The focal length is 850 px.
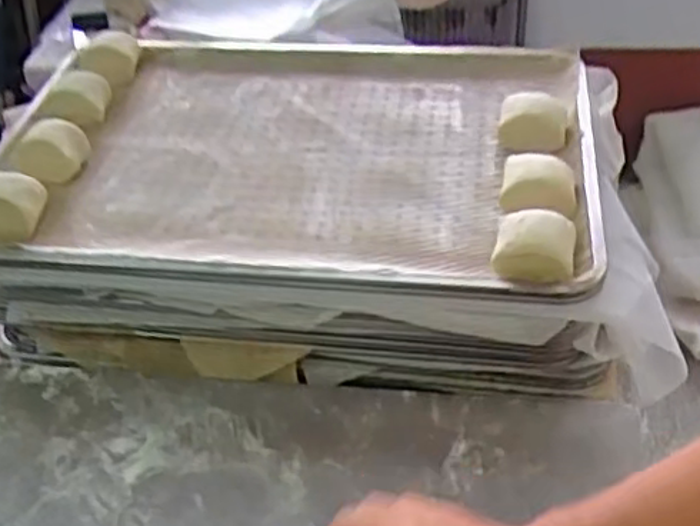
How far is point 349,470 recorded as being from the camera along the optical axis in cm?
65.5

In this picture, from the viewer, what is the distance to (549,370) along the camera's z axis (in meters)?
0.72

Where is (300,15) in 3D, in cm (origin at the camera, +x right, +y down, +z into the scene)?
(-9.7, -48.6, 166.3)

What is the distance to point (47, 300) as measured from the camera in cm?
76.5

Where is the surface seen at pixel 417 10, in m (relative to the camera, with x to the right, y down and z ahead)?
(0.156, -0.582, 1.963)

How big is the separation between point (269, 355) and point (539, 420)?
0.807 feet

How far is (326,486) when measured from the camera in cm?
64.5

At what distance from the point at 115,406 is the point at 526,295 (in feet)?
1.17

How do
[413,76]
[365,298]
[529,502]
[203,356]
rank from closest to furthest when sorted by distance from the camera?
[529,502] < [365,298] < [203,356] < [413,76]

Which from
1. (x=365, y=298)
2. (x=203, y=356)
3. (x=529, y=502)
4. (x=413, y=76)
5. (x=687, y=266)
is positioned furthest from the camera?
(x=687, y=266)

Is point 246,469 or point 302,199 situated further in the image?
point 302,199

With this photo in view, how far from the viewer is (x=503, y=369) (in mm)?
732

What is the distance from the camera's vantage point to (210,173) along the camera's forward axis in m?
0.84

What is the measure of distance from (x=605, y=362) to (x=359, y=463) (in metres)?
0.23

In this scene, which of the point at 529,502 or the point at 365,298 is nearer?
the point at 529,502

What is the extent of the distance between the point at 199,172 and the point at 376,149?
7.09 inches

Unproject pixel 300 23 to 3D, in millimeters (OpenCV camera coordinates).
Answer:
(-97, -469, 1663)

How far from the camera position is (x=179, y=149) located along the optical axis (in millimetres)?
873

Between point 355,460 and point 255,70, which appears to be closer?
point 355,460

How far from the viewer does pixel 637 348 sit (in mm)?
754

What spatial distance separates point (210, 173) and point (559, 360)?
38.1cm

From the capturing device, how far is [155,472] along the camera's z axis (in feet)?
2.17

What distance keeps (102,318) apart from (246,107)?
29.9 centimetres
